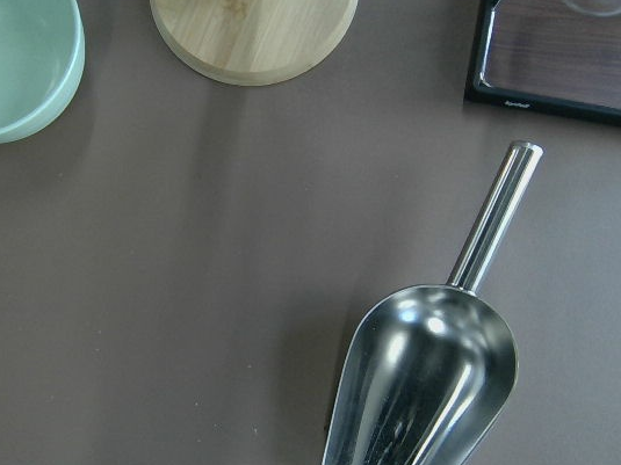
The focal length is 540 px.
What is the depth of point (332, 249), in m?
0.363
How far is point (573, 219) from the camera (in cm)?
35.6
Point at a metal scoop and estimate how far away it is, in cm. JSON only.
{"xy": [431, 362], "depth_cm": 33.0}
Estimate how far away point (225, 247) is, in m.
0.368
